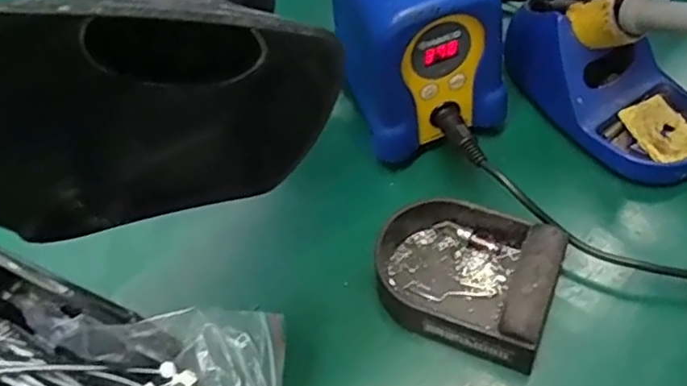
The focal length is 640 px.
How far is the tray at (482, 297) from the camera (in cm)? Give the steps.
Opposite edges: (374, 252), (551, 304)
Physical span ≈ 10.3 cm
Span in pixels = √((551 - 374)² + (304 - 252)²) = 184 px
Distance from the camera = focal length · physical span / span in pixels = 640 · 10.3 / 184 = 35.8 cm
